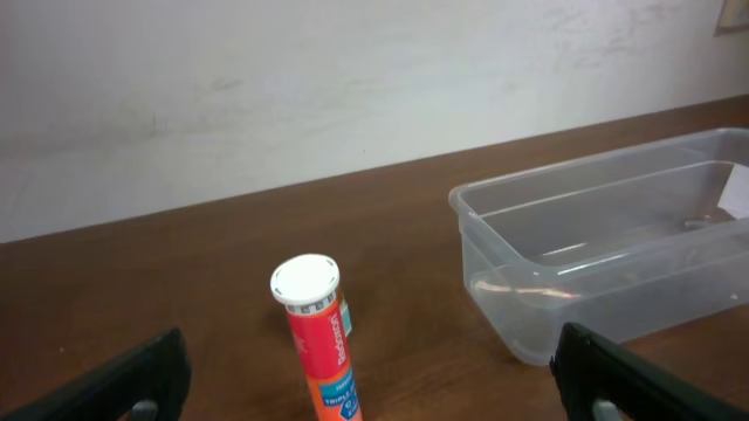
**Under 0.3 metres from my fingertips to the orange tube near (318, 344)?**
yep

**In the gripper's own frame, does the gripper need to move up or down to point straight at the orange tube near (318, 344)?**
down

